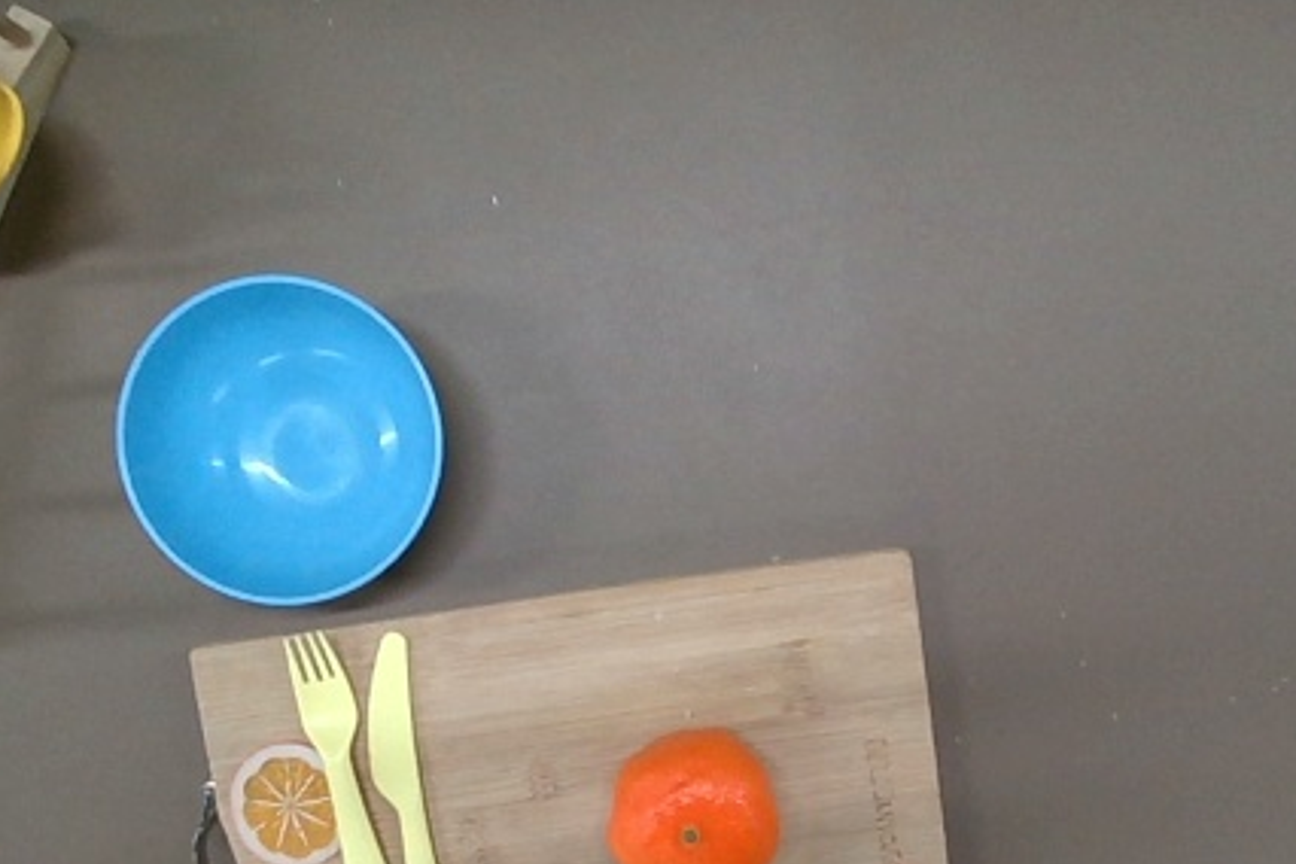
**Question:** If the orange at x=695, y=813 and the smooth blue bowl at x=275, y=409 were each packed in a box cut exactly to size, which box would the smooth blue bowl at x=275, y=409 go into, the smaller box or the bigger box?
**Answer:** The bigger box.

**Question:** In a vertically flipped version of this photo, is the smooth blue bowl at x=275, y=409 on the left or right?
**Answer:** Left.

**Question:** Should a claim that the smooth blue bowl at x=275, y=409 takes up more space than the orange at x=695, y=813 be corrected?
**Answer:** No.

